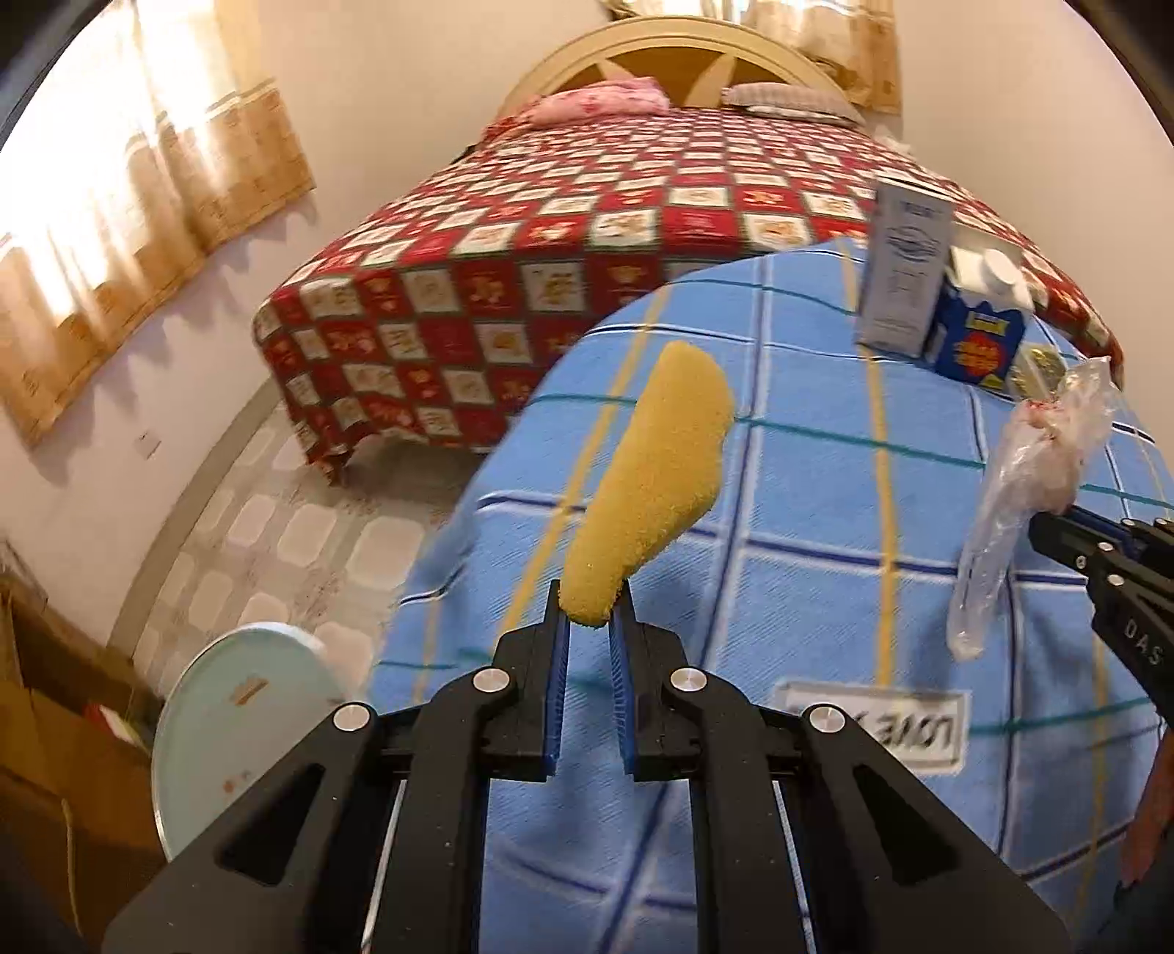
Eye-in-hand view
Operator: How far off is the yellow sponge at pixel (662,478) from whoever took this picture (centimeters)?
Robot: Roughly 10.9 centimeters.
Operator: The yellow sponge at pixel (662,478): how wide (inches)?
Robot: About 1.0 inches across.
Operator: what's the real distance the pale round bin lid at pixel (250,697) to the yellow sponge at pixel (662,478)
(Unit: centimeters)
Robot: Roughly 34.3 centimeters in a straight line.
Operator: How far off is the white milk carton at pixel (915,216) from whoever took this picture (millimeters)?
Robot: 195 millimeters.
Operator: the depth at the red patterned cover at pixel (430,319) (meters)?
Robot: I'd say 0.669 meters.
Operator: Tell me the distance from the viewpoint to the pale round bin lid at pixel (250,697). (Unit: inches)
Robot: Depth: 9.5 inches.
